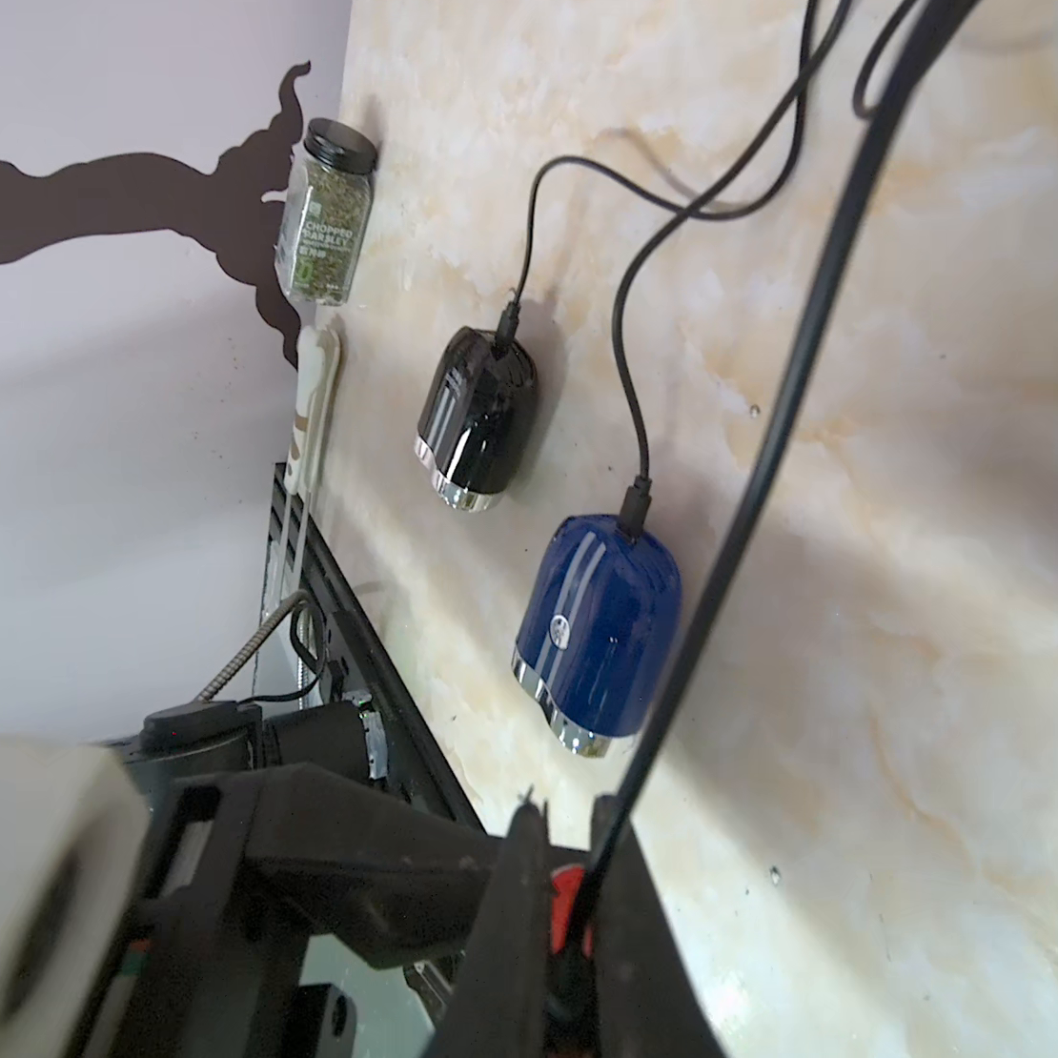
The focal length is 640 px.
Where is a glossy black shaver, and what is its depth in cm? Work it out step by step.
Position in the image: (477, 430)
Edge pixels: (447, 502), (507, 329)
Size in pixels = sqrt((507 - 447)**2 + (502 - 329)**2) = 183 px
Real size ~ 7.3 cm
Depth = focal length * real size / size in pixels = 640 * 7.3 / 183 = 25.5 cm
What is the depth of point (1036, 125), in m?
0.14
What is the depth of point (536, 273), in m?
0.28
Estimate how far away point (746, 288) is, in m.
0.19
